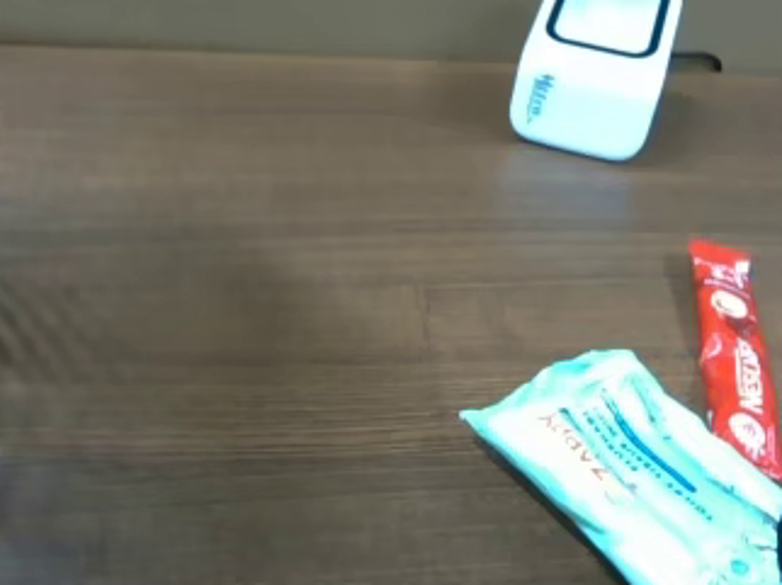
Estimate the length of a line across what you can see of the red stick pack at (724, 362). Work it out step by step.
Actual size ≈ 2.9 cm
Edges: (702, 367), (765, 356)
Size in the image = √((765 - 702)² + (367 - 356)²) = 64 px
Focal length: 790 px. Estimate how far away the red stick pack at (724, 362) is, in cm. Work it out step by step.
Distance from the camera = focal length × actual size / size in the image = 790 × 2.9 / 64 = 35.8 cm
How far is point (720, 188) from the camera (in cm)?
49.7
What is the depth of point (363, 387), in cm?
33.6
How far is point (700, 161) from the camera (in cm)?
52.5
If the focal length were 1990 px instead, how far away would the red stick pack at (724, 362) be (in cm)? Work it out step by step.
Distance from the camera = focal length × actual size / size in the image = 1990 × 2.9 / 64 = 90.2 cm
